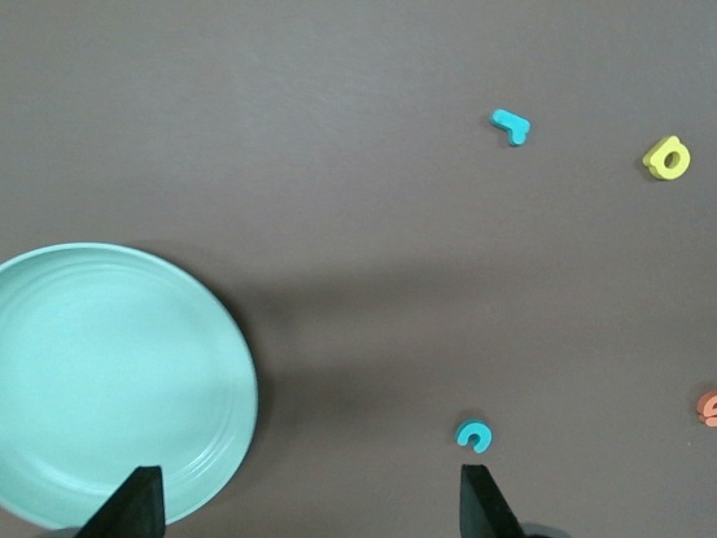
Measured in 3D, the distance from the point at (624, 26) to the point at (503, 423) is 280mm.
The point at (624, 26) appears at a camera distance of 331mm.
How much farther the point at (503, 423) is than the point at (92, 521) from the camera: 256mm.
